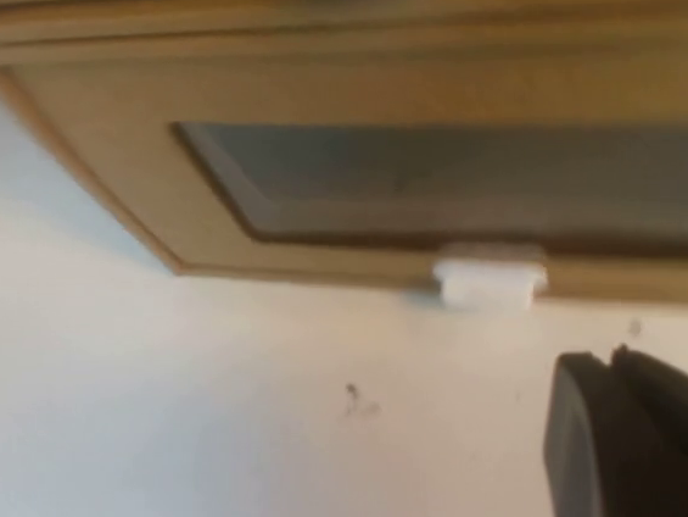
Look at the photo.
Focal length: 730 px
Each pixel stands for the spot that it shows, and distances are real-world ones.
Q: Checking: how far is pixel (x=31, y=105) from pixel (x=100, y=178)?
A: 1.8 inches.
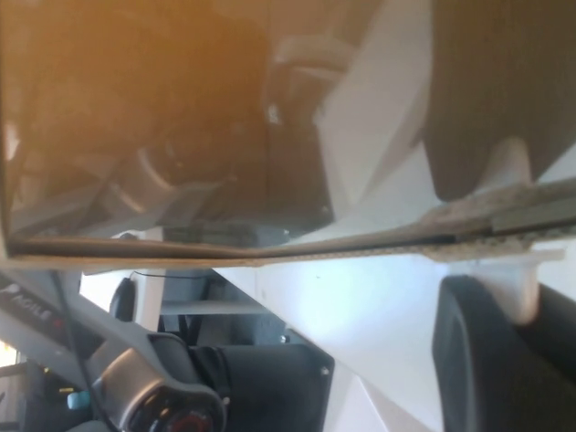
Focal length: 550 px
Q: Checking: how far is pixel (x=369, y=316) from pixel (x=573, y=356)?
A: 12.2 inches.
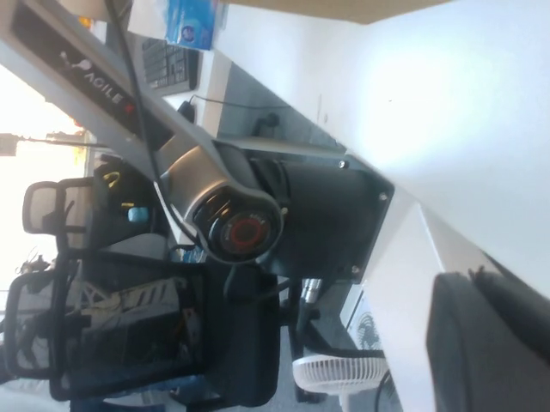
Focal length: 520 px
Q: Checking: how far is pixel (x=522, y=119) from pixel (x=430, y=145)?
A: 2.9 inches.
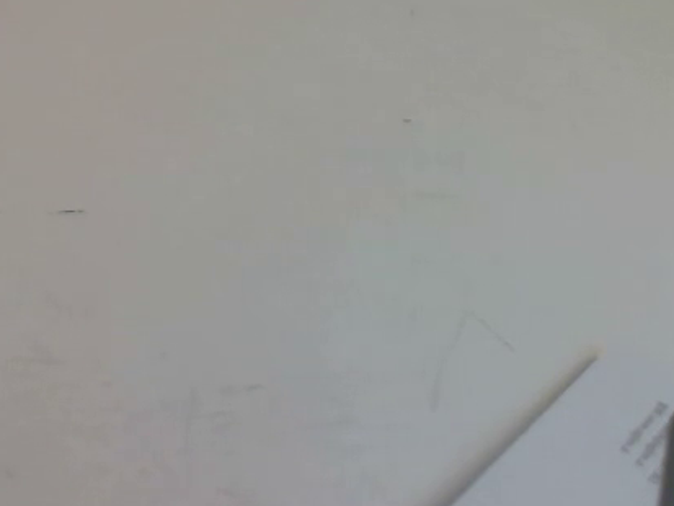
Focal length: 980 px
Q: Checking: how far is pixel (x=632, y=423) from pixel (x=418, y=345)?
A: 2.7 inches.
